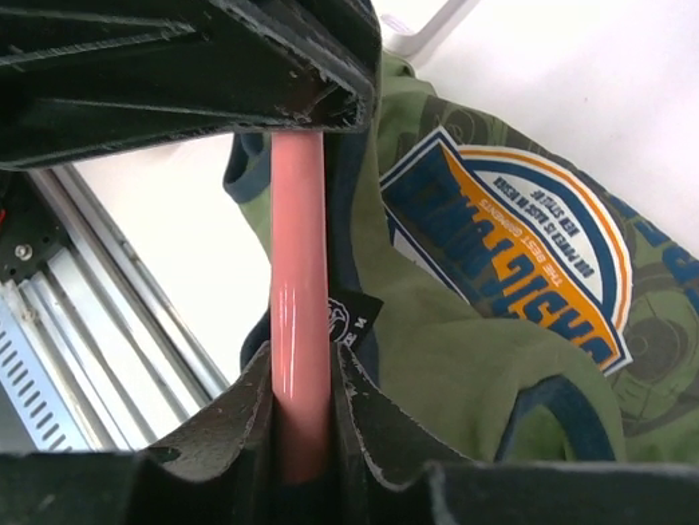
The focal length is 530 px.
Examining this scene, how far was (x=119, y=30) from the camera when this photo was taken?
8.6 centimetres

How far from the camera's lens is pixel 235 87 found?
0.326 feet

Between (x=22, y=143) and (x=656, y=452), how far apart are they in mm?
296

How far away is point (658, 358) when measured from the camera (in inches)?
10.54

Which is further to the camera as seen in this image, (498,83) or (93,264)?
(93,264)

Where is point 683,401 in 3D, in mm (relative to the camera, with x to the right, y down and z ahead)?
(167, 69, 266)

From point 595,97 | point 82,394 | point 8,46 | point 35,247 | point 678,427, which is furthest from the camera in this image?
point 35,247

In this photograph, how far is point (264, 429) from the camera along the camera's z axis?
0.09 meters

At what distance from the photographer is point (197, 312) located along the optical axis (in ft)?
1.29

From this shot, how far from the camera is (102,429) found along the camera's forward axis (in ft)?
1.26

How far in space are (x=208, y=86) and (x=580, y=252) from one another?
244 millimetres

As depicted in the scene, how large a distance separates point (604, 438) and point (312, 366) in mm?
200

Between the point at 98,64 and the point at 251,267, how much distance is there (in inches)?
11.98

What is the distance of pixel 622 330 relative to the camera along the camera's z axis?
0.27m

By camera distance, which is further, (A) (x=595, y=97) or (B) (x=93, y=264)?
(B) (x=93, y=264)

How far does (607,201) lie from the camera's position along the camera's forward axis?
11.65 inches

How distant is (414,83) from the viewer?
1.121ft

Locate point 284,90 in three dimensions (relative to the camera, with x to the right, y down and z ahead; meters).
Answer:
(-0.012, -0.033, 0.101)

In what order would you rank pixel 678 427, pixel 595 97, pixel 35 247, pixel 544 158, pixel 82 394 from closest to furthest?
pixel 678 427 → pixel 544 158 → pixel 595 97 → pixel 82 394 → pixel 35 247

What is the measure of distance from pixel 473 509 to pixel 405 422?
0.06 metres

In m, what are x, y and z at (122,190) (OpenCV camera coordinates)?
(-0.191, -0.060, 0.433)

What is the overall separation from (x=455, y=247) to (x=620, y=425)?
0.411 feet

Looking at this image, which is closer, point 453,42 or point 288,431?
point 288,431
